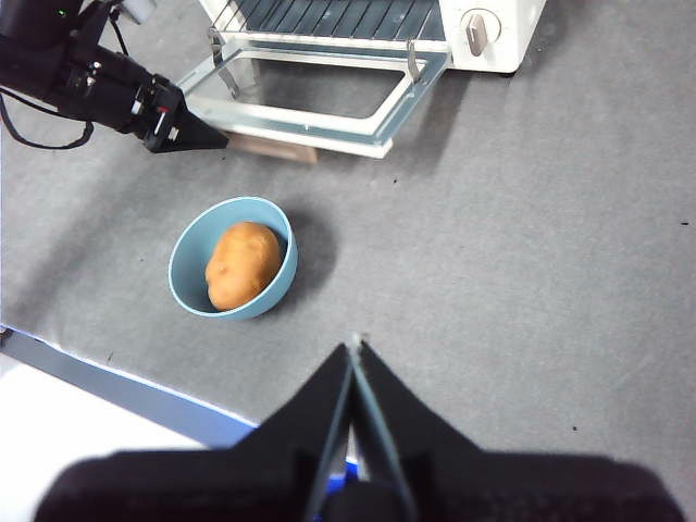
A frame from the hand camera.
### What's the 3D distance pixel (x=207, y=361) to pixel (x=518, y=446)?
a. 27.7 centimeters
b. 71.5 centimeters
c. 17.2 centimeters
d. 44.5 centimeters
a

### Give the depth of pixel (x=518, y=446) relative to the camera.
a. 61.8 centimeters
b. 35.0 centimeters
b

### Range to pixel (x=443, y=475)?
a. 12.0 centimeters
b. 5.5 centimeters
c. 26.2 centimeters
b

